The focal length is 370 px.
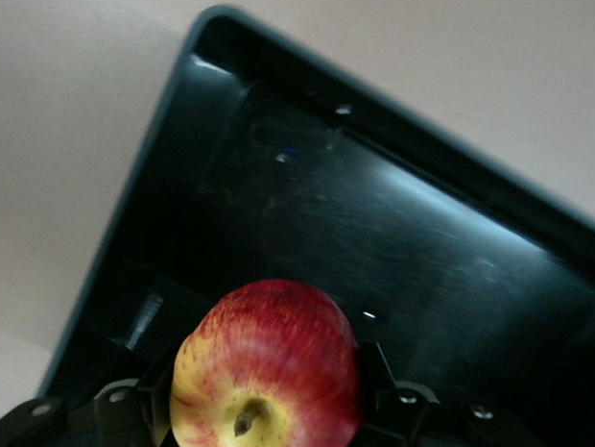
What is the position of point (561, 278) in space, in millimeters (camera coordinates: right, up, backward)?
(187, -39, -261)

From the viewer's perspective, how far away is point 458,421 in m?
0.105

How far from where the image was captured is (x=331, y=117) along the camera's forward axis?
0.236 metres

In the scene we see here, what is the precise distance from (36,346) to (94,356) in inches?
3.86

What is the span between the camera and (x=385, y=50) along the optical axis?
0.758 ft

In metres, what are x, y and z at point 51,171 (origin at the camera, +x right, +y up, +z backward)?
(-0.167, 0.035, -0.251)

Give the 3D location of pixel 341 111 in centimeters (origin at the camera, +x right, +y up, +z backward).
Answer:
(2.4, 6.2, -20.9)

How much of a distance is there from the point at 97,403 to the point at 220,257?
6.12 inches

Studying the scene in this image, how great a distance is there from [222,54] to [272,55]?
24mm

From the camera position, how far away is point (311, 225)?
9.99 inches

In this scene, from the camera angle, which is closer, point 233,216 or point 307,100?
point 307,100

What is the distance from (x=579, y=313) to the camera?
268 mm

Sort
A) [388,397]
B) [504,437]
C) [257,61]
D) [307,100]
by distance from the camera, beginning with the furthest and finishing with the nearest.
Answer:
[307,100] > [257,61] > [388,397] > [504,437]

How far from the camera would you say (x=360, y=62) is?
233mm

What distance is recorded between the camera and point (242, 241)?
257 millimetres

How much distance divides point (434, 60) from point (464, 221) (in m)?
0.106

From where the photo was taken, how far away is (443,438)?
101mm

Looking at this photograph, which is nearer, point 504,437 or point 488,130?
point 504,437

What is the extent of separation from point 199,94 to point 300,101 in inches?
3.18

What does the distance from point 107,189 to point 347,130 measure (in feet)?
0.548

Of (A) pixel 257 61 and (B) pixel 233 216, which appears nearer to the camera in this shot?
(A) pixel 257 61

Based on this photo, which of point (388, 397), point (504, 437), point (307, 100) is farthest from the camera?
point (307, 100)

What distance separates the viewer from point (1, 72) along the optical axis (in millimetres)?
237
